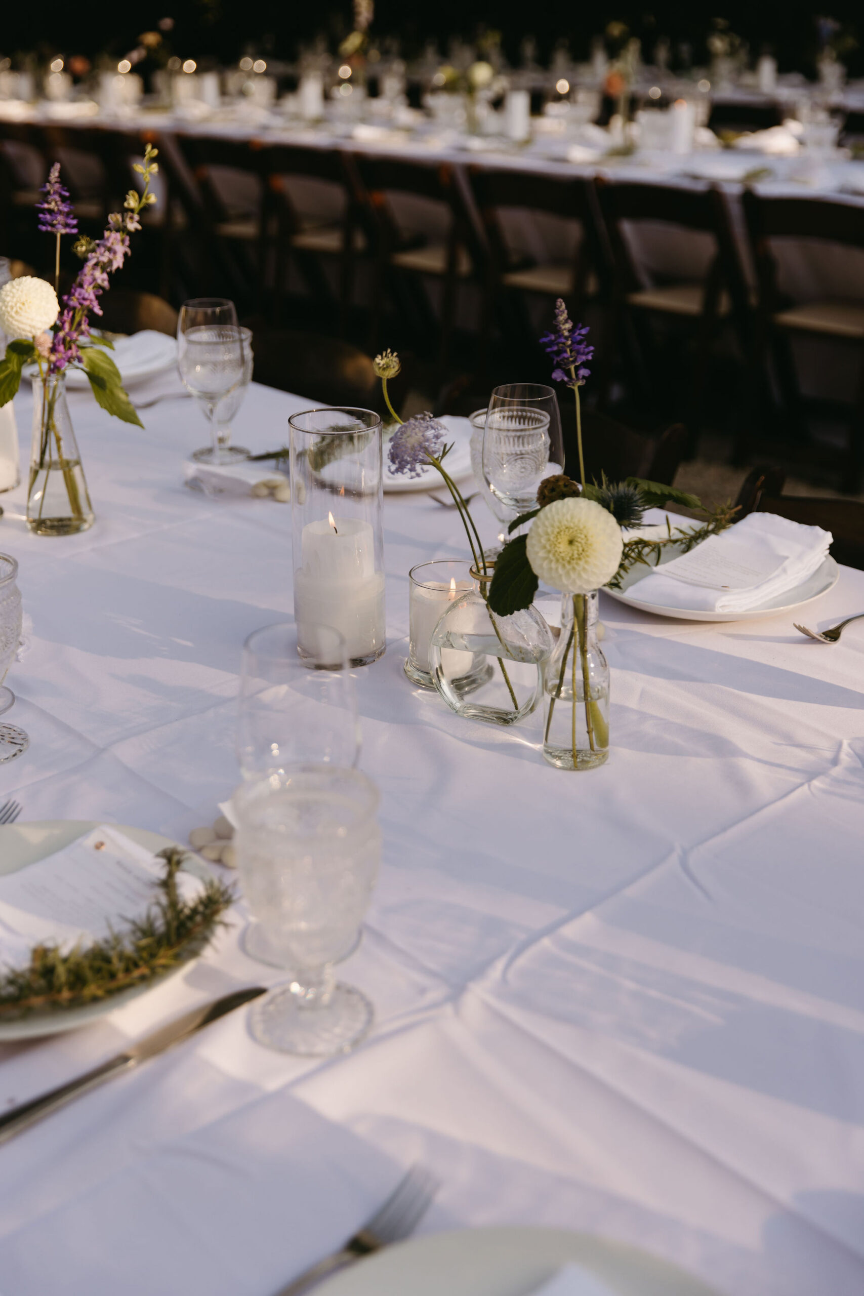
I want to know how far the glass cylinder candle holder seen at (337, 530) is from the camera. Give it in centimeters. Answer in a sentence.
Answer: Along the camera's viewing axis, the glass cylinder candle holder seen at (337, 530) is 155.4 centimeters out.
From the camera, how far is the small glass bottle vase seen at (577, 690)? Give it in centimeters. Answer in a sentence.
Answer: The range from the camera to the small glass bottle vase seen at (577, 690) is 144.4 centimeters.
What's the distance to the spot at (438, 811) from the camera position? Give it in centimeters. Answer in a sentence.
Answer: The depth of the spot at (438, 811) is 138.5 centimeters.
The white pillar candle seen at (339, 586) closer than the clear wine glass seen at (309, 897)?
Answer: no
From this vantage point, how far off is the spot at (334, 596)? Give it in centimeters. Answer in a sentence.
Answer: The estimated depth of the spot at (334, 596) from the camera is 155.0 centimeters.
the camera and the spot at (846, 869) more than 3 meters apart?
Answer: no
